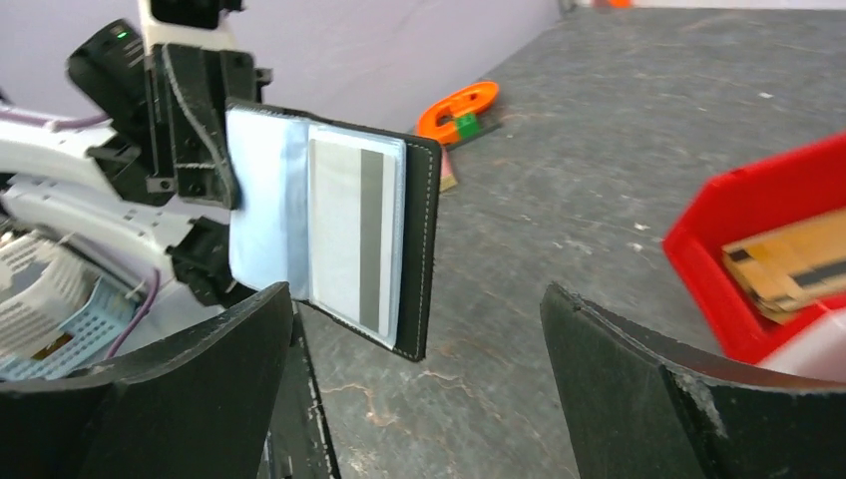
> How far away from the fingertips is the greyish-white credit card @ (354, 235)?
5.7 cm
